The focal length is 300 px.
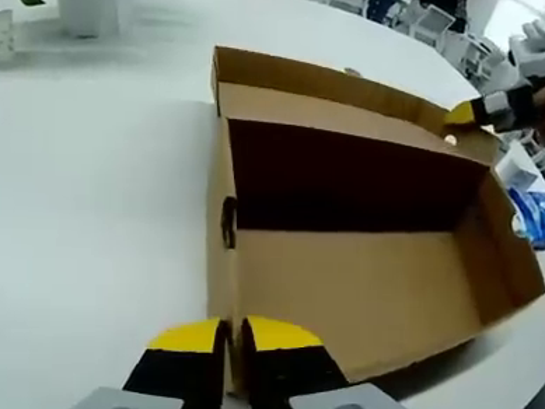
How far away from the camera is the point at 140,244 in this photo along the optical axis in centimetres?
20.6

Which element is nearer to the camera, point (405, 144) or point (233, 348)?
point (233, 348)

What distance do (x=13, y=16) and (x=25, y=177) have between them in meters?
0.60

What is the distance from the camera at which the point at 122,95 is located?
0.976 ft

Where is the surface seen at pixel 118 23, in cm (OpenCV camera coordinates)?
(-25.0, -30.4, 37.7)

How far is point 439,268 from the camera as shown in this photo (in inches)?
10.59

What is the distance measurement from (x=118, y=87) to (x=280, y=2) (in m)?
0.67

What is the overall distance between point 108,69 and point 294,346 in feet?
1.30

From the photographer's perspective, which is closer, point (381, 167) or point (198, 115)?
point (381, 167)

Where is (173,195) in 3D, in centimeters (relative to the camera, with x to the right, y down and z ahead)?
(-8.4, -0.7, 24.0)

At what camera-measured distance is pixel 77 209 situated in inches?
7.99

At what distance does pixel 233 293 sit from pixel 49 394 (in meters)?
0.15

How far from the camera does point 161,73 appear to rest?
0.34m

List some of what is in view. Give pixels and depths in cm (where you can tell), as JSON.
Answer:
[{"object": "blue-and-white packet", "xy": [541, 216]}, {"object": "brown cardboard shoe box", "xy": [366, 275], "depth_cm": 23.4}, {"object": "white table", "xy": [31, 219], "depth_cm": 18.2}]

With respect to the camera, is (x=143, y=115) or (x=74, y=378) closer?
(x=74, y=378)

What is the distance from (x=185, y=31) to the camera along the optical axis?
443 millimetres

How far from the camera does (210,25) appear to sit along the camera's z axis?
483 millimetres

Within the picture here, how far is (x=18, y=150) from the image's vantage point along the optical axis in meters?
0.21
